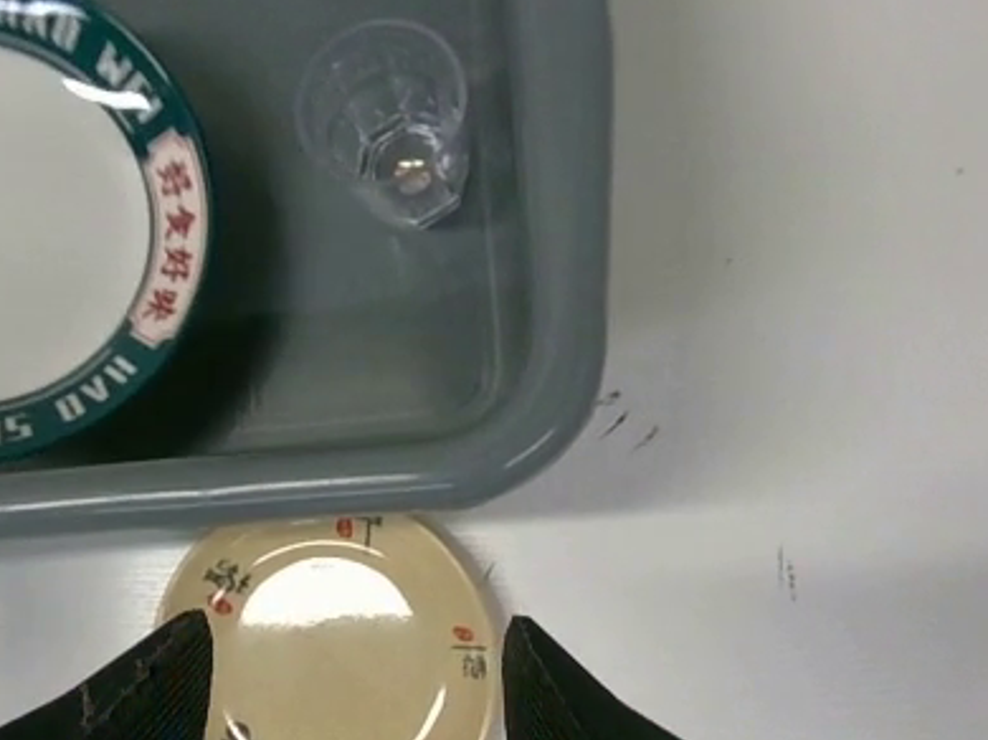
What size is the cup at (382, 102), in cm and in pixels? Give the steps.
Real size ≈ 8.4 cm
Edge pixels: (382, 21), (382, 219)
Apparent size = 219 - 21 = 198 px
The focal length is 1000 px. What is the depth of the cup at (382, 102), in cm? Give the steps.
Distance from the camera = focal length · real size / apparent size = 1000 · 8.4 / 198 = 42.4 cm
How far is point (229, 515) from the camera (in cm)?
30.0
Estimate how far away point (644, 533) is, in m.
0.408
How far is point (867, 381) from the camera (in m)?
0.392
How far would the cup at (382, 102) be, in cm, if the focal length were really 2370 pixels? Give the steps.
Distance from the camera = focal length · real size / apparent size = 2370 · 8.4 / 198 = 100.5 cm
